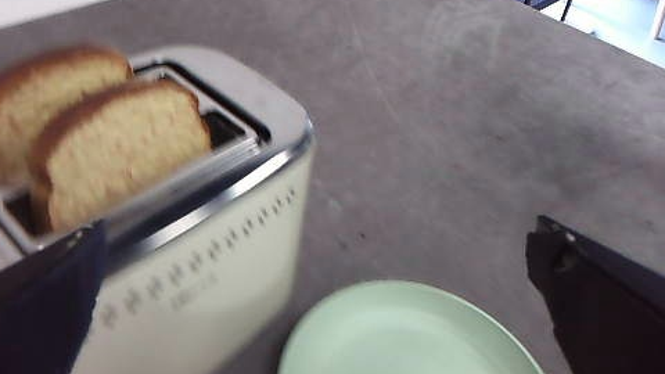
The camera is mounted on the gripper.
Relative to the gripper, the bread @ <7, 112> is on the left.
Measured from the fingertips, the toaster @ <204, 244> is 23.9 cm away.
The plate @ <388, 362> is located 38.9 cm from the end effector's fingertips.
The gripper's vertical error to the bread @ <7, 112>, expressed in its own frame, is 5.2 cm down.
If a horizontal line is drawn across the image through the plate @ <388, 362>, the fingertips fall above it.
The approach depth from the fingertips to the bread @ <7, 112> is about 21.6 cm.
